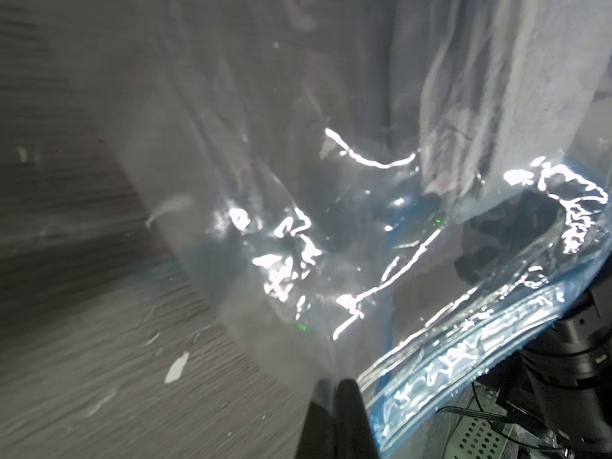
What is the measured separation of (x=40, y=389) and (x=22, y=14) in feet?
0.297

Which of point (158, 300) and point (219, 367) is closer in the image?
point (158, 300)

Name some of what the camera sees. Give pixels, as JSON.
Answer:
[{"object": "zip strip", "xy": [452, 381]}]

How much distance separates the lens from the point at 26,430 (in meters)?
0.102

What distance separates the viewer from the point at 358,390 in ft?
0.292

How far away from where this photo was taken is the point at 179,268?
0.120 metres

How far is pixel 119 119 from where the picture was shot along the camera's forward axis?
0.093 meters

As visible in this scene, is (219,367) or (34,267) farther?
(219,367)

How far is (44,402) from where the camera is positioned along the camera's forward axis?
0.103 metres

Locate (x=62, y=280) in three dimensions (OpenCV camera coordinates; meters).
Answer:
(-0.066, 0.013, 0.096)

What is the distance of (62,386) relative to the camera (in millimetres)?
105

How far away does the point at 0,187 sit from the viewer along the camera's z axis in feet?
0.266

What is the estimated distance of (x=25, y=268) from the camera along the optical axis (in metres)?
0.089

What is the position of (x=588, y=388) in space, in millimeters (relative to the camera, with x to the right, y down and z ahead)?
(173, 91, 196)

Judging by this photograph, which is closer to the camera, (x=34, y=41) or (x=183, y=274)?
(x=34, y=41)

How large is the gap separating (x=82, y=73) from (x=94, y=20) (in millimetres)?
12
